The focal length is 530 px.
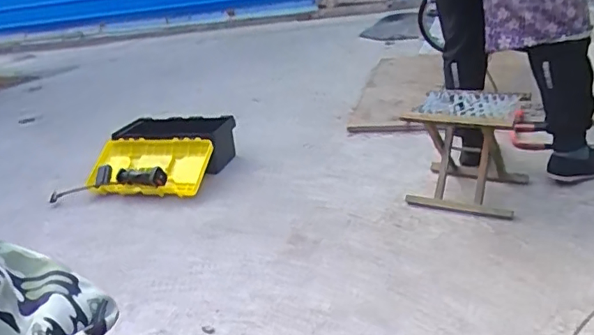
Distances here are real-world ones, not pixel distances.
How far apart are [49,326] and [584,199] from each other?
1584 millimetres

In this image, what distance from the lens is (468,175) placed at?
1.72m

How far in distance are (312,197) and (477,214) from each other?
522 millimetres

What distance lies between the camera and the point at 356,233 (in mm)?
1493

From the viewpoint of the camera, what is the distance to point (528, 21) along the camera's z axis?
1.56 meters

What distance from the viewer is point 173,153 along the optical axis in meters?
1.86

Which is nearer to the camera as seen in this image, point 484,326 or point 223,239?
point 484,326

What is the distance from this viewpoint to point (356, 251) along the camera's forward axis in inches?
54.90

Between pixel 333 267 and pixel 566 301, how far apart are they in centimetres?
52.9

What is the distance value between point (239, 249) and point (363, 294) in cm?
40.0

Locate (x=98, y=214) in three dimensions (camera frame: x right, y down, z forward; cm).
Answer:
(-67.6, 16.0, 179.7)

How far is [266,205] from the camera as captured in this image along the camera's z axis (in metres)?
1.73

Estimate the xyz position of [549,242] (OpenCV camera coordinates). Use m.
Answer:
(0.655, 0.195, 1.372)

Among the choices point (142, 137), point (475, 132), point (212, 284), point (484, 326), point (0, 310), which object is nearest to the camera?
point (0, 310)

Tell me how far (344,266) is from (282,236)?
9.40 inches

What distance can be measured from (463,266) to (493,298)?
127 mm

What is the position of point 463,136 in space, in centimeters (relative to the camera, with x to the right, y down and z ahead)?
(48.4, -9.0, 153.1)

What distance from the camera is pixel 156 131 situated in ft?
6.37

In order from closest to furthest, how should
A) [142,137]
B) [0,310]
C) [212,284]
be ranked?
[0,310] → [212,284] → [142,137]

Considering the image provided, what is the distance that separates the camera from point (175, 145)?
186.7cm

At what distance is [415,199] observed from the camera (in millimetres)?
1593

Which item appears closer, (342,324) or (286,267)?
(342,324)

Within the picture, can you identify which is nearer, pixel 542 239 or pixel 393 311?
pixel 393 311
